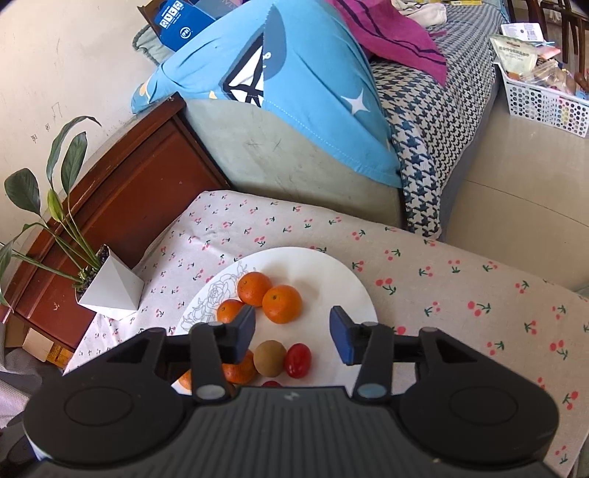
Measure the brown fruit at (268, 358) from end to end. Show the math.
True size ≈ 2.3 cm
Edge pixels: (253, 355), (283, 361)
Size in pixels = √((283 - 253)² + (361 - 355)²) = 31 px
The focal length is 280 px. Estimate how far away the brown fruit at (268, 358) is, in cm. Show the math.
Depth = focal length · true size / size in pixels = 280 · 2.3 / 31 = 20.8 cm
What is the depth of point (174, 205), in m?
0.449
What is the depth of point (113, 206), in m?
0.371
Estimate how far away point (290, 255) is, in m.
0.260
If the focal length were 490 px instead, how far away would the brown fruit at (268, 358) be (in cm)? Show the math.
Depth = focal length · true size / size in pixels = 490 · 2.3 / 31 = 36.4 cm
